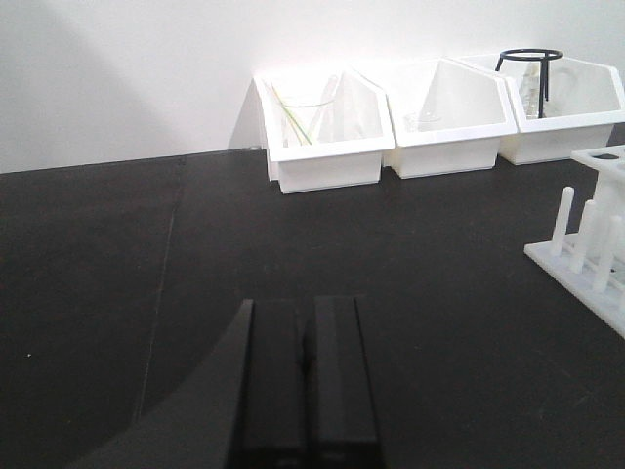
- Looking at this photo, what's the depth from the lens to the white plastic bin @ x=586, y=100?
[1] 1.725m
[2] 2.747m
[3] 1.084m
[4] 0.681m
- 4
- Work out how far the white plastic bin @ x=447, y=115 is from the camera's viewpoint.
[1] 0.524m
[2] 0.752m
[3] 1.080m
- 2
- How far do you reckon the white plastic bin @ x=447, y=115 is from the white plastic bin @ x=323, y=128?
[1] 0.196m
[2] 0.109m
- 1
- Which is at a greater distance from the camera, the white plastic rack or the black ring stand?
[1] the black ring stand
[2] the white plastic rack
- 1
